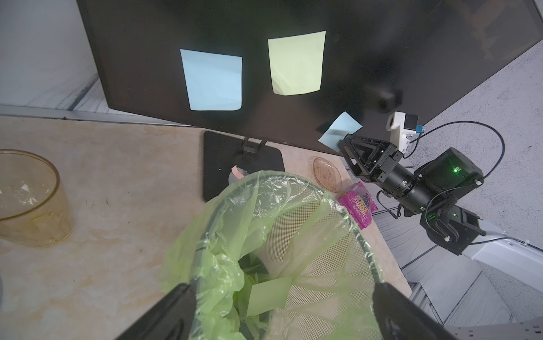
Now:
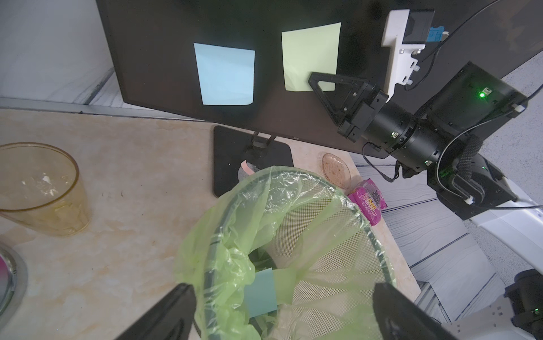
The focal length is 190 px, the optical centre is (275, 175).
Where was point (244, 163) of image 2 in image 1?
[235, 168]
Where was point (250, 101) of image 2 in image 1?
[239, 106]
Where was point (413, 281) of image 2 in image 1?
[404, 282]
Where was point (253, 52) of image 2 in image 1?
[240, 58]
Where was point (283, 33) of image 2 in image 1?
[270, 40]
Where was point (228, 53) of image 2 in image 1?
[215, 59]
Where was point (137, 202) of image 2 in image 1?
[123, 210]
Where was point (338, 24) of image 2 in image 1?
[323, 32]
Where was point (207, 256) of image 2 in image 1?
[193, 263]
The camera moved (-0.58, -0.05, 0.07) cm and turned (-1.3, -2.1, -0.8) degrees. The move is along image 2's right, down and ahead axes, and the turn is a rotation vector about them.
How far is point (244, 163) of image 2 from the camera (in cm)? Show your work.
In image 1: (235, 168)
Lens distortion: small
Without the rotation = (235, 168) rotated by (1.3, 2.1, 0.8) degrees = (242, 163)
Shift in x = 242 - 244 = -2 px, too small to triangulate
Depth by eye ≈ 49.4 cm
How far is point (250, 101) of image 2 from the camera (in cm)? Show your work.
In image 1: (239, 106)
Lens distortion: small
Without the rotation = (239, 106) rotated by (1.3, 2.1, 0.8) degrees = (247, 101)
Shift in x = 247 - 250 = -3 px, too small to triangulate
Depth by eye ≈ 31.1 cm
